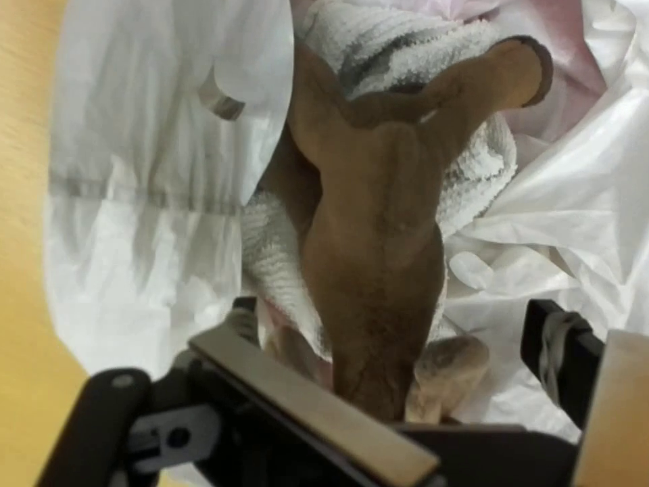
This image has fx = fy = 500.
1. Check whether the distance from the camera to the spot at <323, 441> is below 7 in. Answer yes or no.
Yes.
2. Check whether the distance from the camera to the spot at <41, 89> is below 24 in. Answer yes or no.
Yes.
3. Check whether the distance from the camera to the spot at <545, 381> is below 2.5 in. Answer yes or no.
No.
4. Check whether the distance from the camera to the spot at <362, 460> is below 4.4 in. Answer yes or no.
Yes.
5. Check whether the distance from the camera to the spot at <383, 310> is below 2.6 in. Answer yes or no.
No.
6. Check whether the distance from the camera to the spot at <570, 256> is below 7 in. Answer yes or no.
No.
